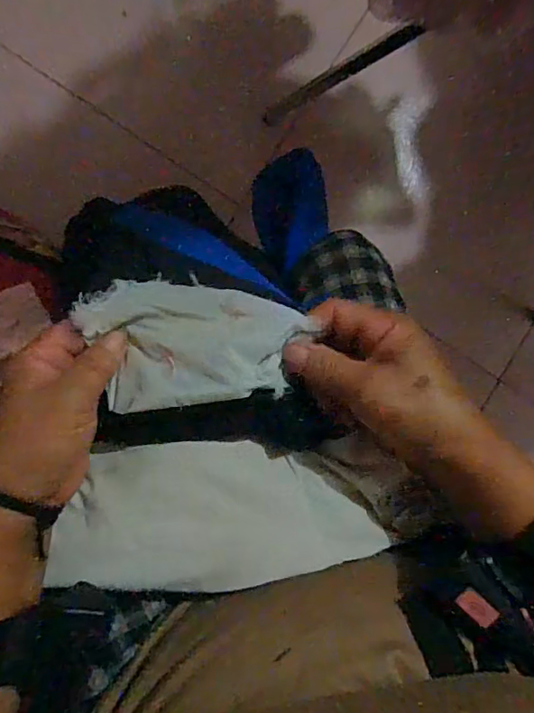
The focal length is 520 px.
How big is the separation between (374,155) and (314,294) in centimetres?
64.6

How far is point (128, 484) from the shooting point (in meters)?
0.33

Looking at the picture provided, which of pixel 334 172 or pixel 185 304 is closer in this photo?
pixel 185 304

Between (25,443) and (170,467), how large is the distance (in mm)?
88

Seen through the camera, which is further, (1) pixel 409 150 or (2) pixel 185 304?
(1) pixel 409 150

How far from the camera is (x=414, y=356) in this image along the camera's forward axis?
31.0cm

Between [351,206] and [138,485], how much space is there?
86.0 centimetres

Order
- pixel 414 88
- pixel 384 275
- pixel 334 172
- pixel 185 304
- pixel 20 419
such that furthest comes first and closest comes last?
1. pixel 334 172
2. pixel 414 88
3. pixel 384 275
4. pixel 185 304
5. pixel 20 419

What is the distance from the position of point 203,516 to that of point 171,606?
2.11 inches

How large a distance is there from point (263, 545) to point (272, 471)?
0.151ft

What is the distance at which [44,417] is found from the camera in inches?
11.71

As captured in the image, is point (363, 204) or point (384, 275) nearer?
point (384, 275)

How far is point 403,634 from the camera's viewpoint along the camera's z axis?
286 millimetres

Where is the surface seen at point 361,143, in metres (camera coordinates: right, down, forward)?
(0.183, -0.413, 1.013)

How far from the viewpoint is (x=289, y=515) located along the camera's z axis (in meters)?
0.34

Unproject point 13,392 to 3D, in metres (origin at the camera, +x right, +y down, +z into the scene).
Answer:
(-0.141, 0.020, 0.291)

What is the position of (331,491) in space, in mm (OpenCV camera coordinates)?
(41, 87, 336)

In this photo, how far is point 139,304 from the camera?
0.32 meters

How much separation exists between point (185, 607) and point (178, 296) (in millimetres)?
187

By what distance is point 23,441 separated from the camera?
0.947ft

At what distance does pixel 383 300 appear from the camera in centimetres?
46.8

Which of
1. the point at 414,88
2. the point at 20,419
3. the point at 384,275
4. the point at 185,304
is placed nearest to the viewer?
the point at 20,419

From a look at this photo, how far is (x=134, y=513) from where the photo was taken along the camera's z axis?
326 millimetres
